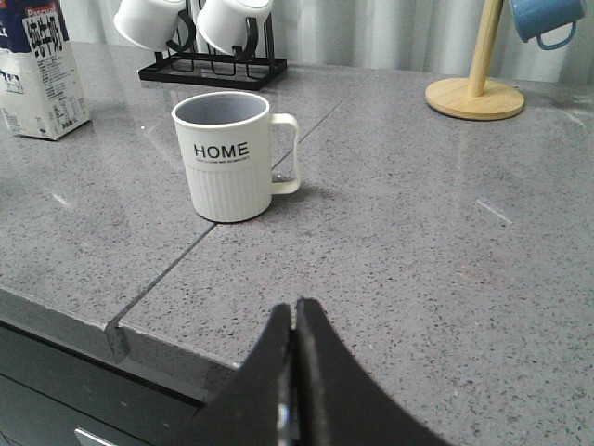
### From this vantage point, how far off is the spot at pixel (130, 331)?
About 0.320 meters from the camera.

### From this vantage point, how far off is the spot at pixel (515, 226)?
About 0.396 meters from the camera.

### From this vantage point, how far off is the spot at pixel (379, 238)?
About 0.390 meters from the camera.

